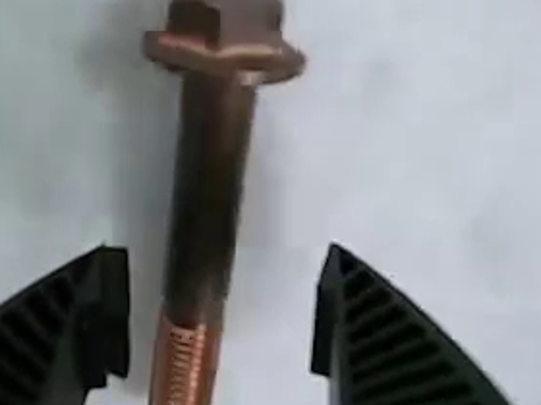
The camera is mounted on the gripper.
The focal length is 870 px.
Prompt: Between the spot at pixel (51,332) and the spot at pixel (294,255), what's closest to the camera?
(A) the spot at pixel (294,255) (B) the spot at pixel (51,332)
Response: (B) the spot at pixel (51,332)

Prompt: Estimate depth: the spot at pixel (503,230).
(A) 0.286 meters (B) 0.036 meters (C) 0.071 meters (D) 0.143 meters
Response: (D) 0.143 meters

Prompt: I need to know: is the spot at pixel (109,351) over 0.07 meters from the camera?
(A) No (B) Yes
Response: (B) Yes

Prompt: How far is it from the spot at pixel (109,351) over to the spot at pixel (534,176)?
(A) 0.070 meters (B) 0.148 meters
Response: (A) 0.070 meters

Prompt: Roughly how far is the spot at pixel (51,332) from the spot at pixel (503,230) in the actual scene?
(A) 0.142 meters (B) 0.073 meters
Response: (B) 0.073 meters

Prompt: Kindly provide the distance between the spot at pixel (532,51) and the spot at pixel (74,180).
(A) 0.071 meters (B) 0.016 meters (C) 0.033 meters (D) 0.007 meters
Response: (A) 0.071 meters

Prompt: From this vantage point, how far off is the spot at pixel (532,51)?
(A) 0.067 meters (B) 0.132 meters
Response: (B) 0.132 meters

Prompt: distance from camera to the spot at pixel (74,180)?
(A) 0.788 meters (B) 0.131 meters (C) 0.238 meters (D) 0.433 meters
Response: (B) 0.131 meters

